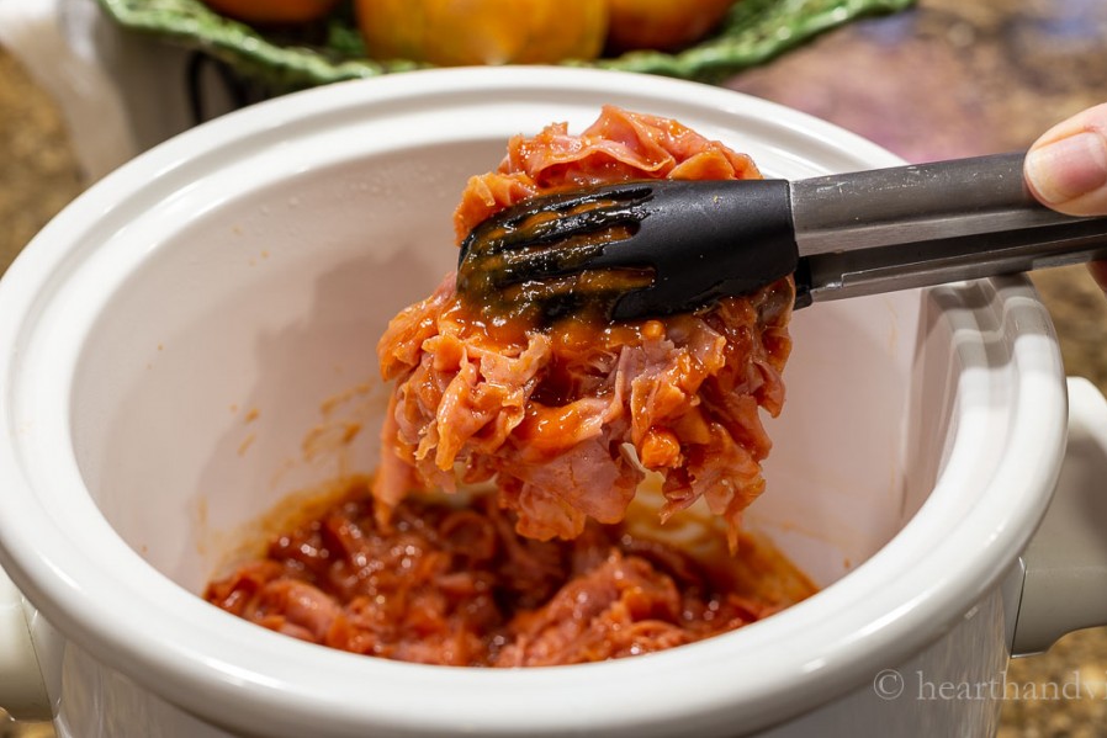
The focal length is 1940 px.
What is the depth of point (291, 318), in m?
0.537
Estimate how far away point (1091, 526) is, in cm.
45.7
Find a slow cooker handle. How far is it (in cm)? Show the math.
Pixel: (1091, 535)
Opposite edges: (1075, 628), (1103, 397)
Size in the image = √((1103 − 1075)² + (628 − 397)²) = 233 px
Actual size ≈ 5.5 cm
Depth = focal length × actual size / size in the image = 1940 × 5.5 / 233 = 45.8 cm
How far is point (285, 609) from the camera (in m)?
0.531
